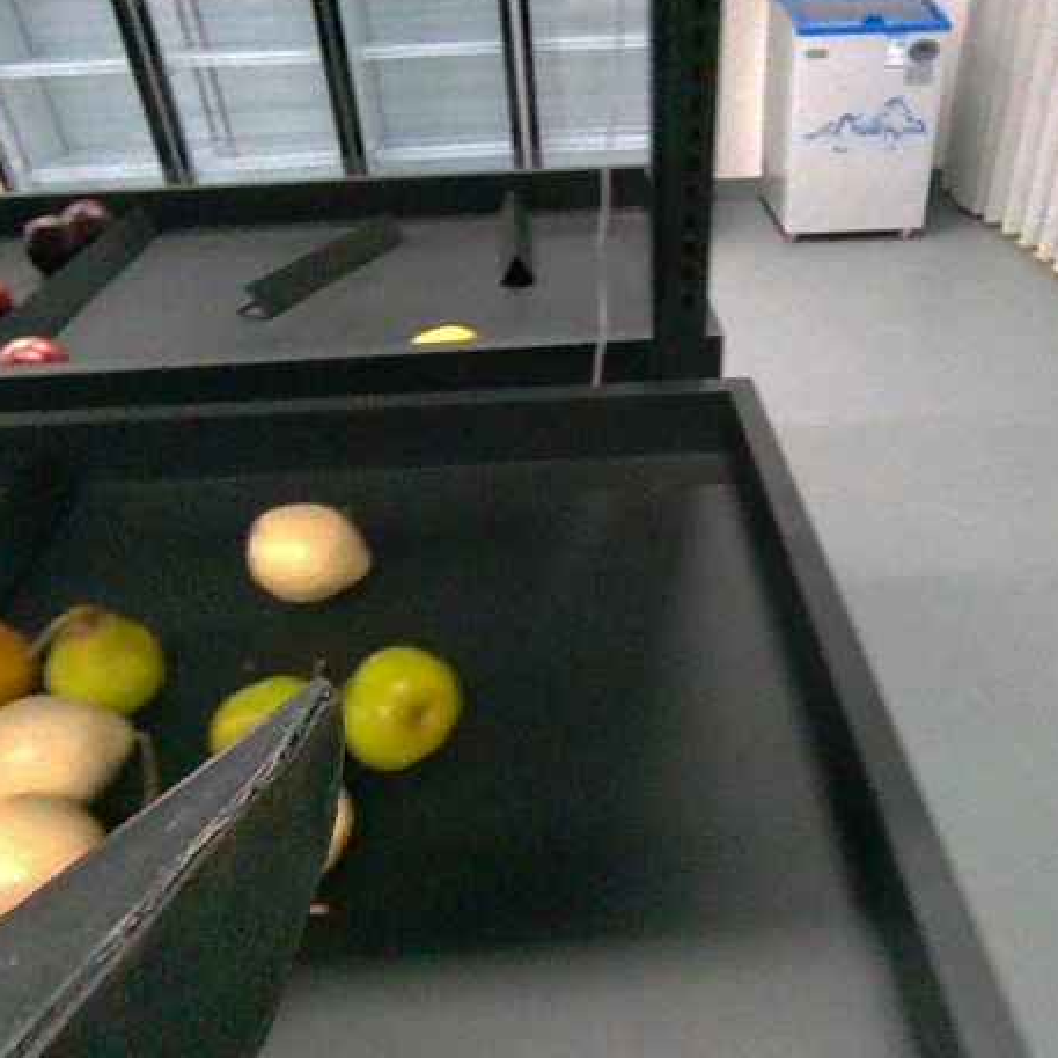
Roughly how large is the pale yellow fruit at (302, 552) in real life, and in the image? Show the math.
Real size ~ 8.9 cm
Edges: (253, 577), (354, 526)
Size in pixels = sqrt((354 - 253)**2 + (577 - 526)**2) = 113 px
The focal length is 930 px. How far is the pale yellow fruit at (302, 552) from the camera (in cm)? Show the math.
Depth = focal length * real size / size in pixels = 930 * 8.9 / 113 = 73.2 cm
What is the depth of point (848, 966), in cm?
48.9
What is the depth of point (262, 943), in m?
0.08
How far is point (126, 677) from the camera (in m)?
0.63
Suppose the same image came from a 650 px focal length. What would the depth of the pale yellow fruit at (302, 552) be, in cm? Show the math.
Depth = focal length * real size / size in pixels = 650 * 8.9 / 113 = 51.2 cm
